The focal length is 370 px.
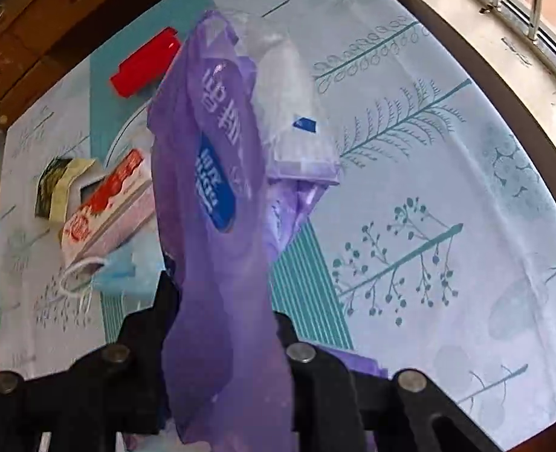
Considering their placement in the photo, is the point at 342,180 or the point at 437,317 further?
the point at 342,180

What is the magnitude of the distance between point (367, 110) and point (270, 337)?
0.877ft

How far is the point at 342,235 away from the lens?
284 mm

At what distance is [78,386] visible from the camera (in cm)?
6.5

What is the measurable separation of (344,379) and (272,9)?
1.379 feet

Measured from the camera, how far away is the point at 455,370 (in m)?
0.225

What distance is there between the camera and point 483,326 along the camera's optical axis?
0.743ft

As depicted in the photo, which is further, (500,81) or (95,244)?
(500,81)

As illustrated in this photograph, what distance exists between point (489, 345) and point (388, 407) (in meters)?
0.194

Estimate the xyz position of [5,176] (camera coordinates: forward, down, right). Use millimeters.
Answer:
(518, -79, -474)

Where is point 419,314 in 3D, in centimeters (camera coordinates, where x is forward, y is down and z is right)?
(24.7, 6.4, 10.2)

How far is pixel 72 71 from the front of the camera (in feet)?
1.724

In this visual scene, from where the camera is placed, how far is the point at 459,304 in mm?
238

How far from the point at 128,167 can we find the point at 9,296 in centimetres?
29.2

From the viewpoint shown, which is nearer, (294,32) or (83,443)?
(83,443)

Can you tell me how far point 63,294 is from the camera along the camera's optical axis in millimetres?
375

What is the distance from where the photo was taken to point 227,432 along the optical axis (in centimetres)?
7.1

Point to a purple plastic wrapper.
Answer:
(223, 192)
